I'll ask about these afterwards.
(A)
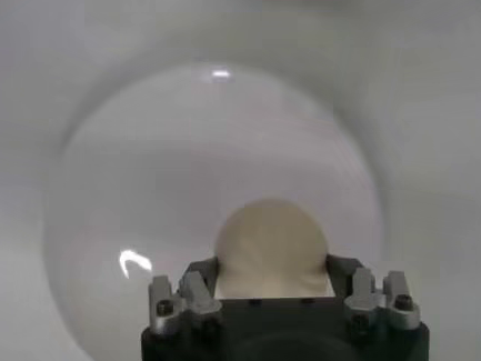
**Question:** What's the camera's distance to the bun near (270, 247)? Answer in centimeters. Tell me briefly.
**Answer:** Somewhere near 22.8 cm.

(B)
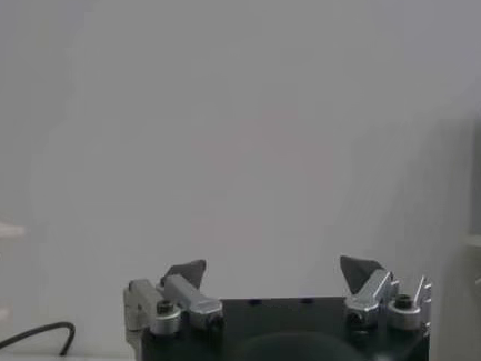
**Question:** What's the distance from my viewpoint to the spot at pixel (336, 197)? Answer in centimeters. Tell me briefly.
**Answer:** Close to 61.1 cm.

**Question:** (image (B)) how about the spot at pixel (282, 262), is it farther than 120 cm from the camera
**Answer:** No

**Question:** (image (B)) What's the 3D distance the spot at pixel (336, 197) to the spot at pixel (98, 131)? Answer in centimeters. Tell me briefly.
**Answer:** Straight line: 39.4 cm.

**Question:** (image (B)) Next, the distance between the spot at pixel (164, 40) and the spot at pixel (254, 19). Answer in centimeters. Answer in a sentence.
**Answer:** I get 15.6 cm.

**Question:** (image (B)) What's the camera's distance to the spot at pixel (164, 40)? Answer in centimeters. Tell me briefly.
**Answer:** Somewhere near 59.8 cm.

